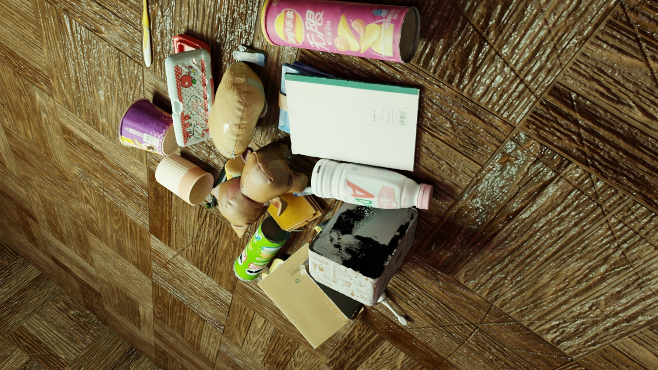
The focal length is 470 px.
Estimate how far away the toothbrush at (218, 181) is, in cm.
108.2
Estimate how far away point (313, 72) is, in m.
0.756
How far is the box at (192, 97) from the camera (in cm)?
87.9
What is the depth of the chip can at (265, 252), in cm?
110.8
